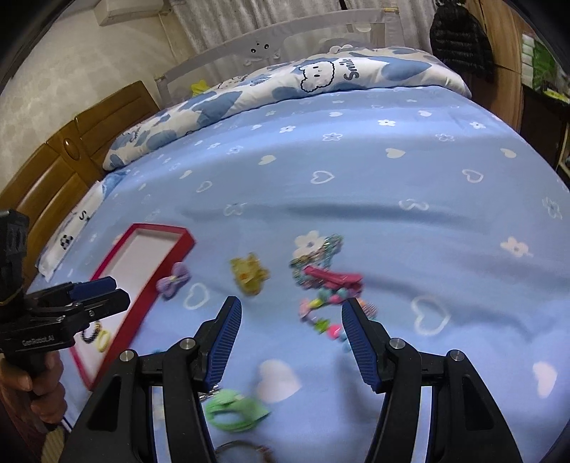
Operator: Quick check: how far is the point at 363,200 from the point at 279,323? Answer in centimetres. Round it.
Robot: Looks like 18cm.
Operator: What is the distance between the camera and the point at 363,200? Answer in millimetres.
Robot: Estimated at 263mm.
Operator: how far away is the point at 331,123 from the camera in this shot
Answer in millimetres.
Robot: Depth: 472mm.
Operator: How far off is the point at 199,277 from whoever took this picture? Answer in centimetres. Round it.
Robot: Its depth is about 26cm.
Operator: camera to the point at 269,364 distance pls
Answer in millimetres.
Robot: Depth: 164mm.
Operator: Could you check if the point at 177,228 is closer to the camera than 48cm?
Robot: Yes
